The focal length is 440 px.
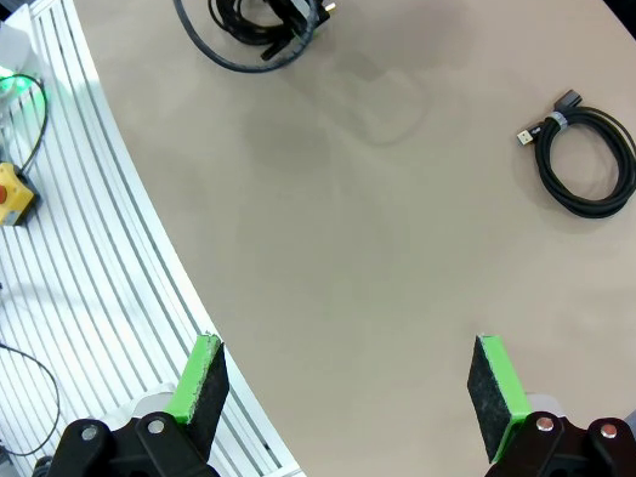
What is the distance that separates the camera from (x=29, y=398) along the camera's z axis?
1.993 ft

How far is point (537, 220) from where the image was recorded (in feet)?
1.321

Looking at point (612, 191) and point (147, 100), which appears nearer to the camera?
point (612, 191)

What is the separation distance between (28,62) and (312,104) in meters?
0.642

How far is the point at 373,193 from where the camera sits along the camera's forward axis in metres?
0.425

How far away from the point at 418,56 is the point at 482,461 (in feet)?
1.401

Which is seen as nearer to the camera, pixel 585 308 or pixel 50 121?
pixel 585 308

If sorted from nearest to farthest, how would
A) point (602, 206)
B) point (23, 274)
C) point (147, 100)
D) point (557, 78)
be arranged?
point (602, 206) → point (557, 78) → point (147, 100) → point (23, 274)

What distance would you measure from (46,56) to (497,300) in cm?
85.2

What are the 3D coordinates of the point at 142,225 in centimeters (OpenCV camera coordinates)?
(-25.5, -1.9, 60.7)

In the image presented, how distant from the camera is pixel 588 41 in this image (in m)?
0.415

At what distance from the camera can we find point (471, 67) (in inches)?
16.84

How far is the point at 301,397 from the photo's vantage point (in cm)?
41.2

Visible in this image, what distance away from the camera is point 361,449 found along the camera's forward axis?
39.8cm

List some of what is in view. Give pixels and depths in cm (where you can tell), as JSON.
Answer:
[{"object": "red stop button", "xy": [3, 194], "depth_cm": 57.7}, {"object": "cable", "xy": [588, 158]}]

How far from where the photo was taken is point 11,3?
1438 mm

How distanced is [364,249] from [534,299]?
0.579 ft

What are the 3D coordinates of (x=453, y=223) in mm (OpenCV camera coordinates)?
(131, -14, 413)
